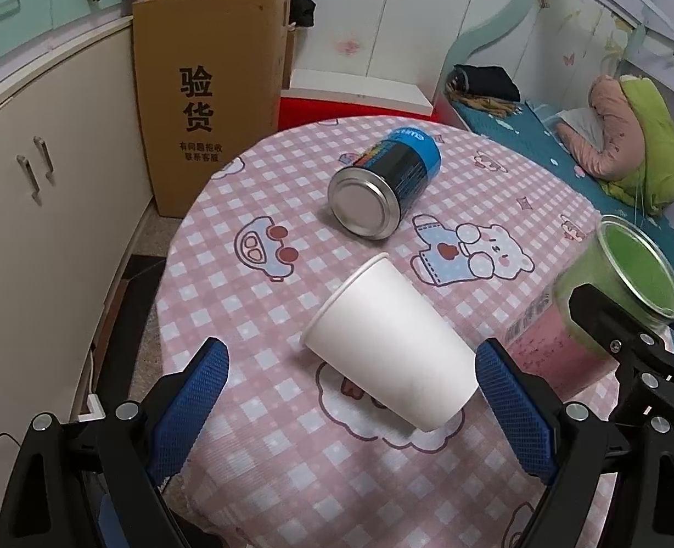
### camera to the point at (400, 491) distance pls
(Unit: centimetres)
About 16.0 cm

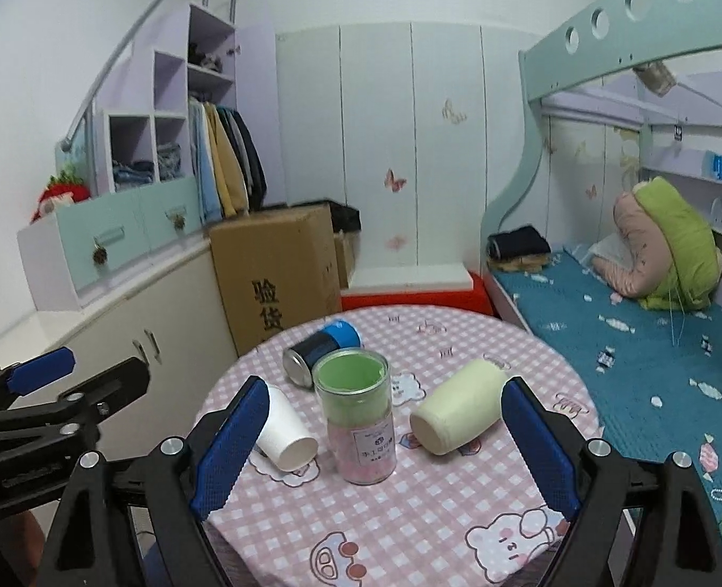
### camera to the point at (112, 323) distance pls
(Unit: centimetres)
About 71.1 cm

